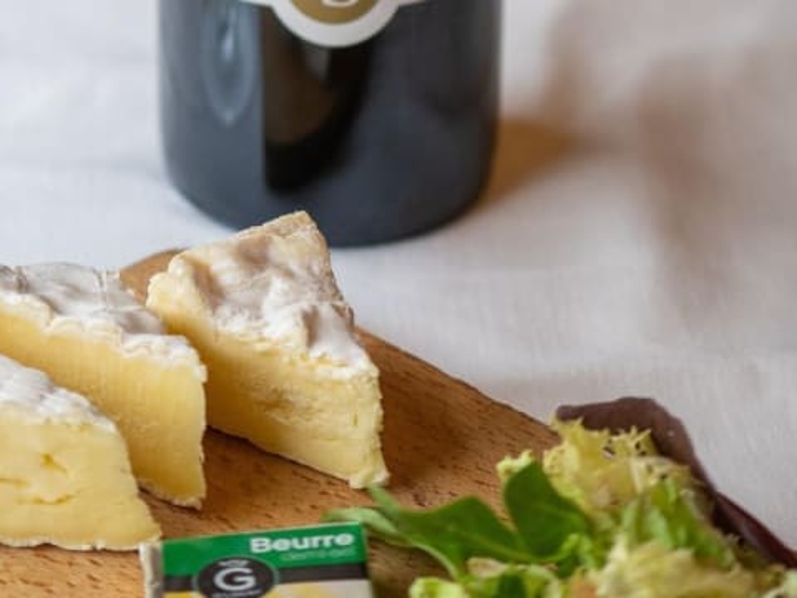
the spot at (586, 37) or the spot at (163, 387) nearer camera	the spot at (163, 387)
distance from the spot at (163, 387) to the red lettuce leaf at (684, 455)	4.1 inches
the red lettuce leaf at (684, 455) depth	26.4 inches
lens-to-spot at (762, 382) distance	31.0 inches
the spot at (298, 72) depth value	31.5 inches
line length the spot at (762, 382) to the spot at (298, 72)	4.9 inches
